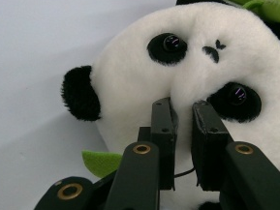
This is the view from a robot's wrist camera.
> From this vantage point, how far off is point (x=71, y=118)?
158 mm.
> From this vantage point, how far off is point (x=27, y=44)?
178 mm.
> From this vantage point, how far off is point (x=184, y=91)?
97 mm.
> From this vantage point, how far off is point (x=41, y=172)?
134 mm.
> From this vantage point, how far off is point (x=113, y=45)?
119 mm.
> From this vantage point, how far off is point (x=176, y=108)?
101 mm.
